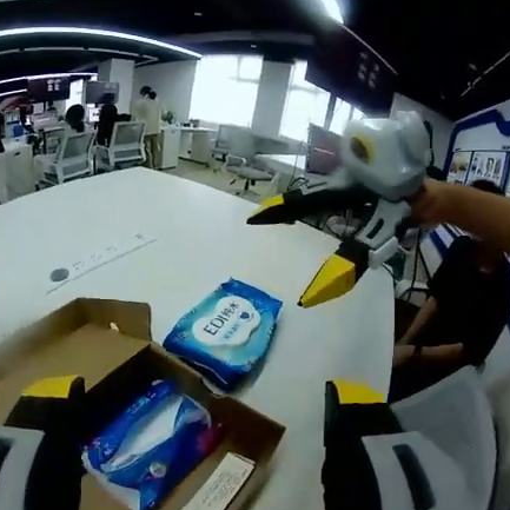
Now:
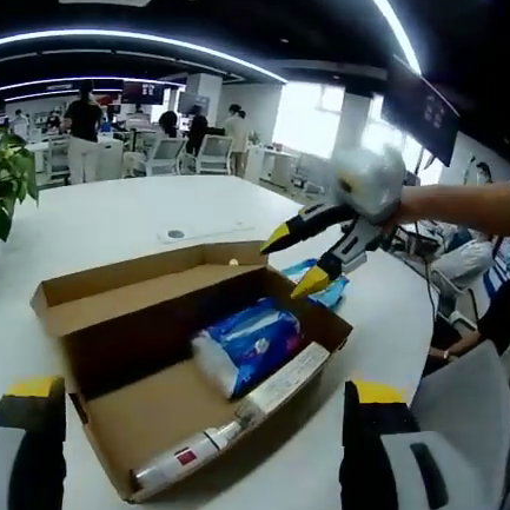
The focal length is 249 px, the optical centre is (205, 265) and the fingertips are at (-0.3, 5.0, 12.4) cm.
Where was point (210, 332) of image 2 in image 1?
[91, 457]
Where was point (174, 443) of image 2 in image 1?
out of view
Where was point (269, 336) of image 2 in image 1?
[165, 456]
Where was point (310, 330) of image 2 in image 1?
[227, 419]
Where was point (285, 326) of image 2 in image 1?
[188, 432]
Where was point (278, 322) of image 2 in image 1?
[175, 434]
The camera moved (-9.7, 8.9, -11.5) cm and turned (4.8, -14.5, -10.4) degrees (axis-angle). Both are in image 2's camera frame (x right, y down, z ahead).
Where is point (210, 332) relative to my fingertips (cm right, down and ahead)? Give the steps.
Same point in image 1: (91, 457)
Lens distortion: too large to triangulate
Estimated depth ~ 28.5 cm
Right of the camera = (x - centre x) * depth / focal length = (210 - 205) * 28.5 / 249 = 0.6 cm
Down from the camera = (y - centre y) * depth / focal length = (332 - 265) * 28.5 / 249 = 7.7 cm
Offset = (right, down, depth) - fingertips = (0.6, 7.7, 28.5) - (-0.3, 5.0, 12.4) = (0.9, 2.7, 16.1) cm
Would closing now pinch that exact spot? no
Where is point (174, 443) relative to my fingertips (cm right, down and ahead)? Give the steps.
Same point in image 1: out of view, so can't triangulate
Estimated depth ~ 20.0 cm
Right of the camera ~ -3.1 cm
Down from the camera ~ 17.6 cm
Offset = (right, down, depth) - fingertips = (-3.1, 17.6, 20.0) - (-0.3, 5.0, 12.4) = (-2.8, 12.6, 7.6) cm
Would closing now pinch that exact spot? no
